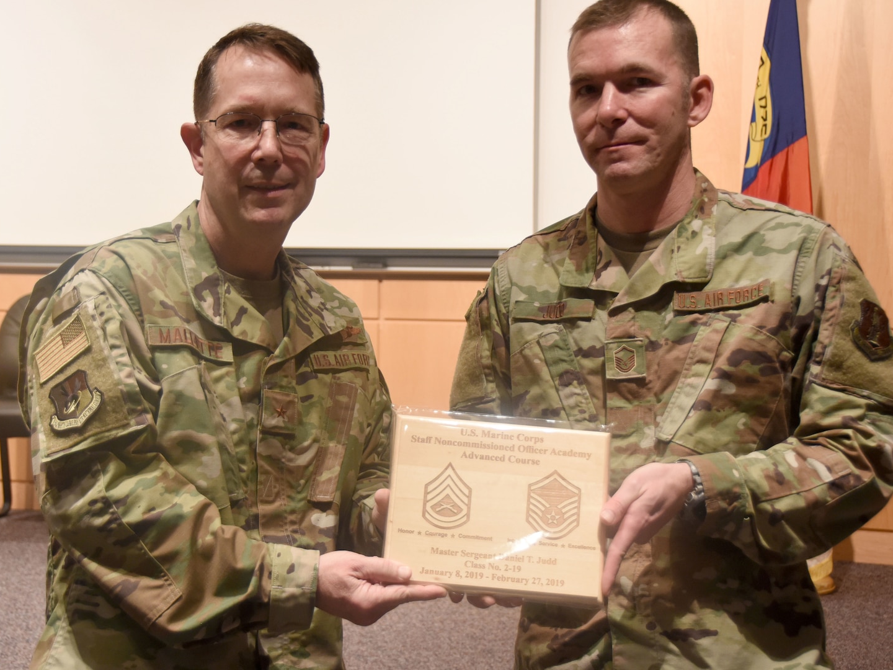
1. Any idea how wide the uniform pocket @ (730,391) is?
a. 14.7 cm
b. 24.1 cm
a.
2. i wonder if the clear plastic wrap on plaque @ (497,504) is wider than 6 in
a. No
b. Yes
b.
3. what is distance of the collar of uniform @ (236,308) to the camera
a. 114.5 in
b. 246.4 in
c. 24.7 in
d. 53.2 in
d.
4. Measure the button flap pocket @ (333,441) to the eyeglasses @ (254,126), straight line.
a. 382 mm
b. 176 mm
a.
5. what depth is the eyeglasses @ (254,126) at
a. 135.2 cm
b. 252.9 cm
a.
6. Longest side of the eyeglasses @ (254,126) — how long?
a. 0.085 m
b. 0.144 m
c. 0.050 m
b.
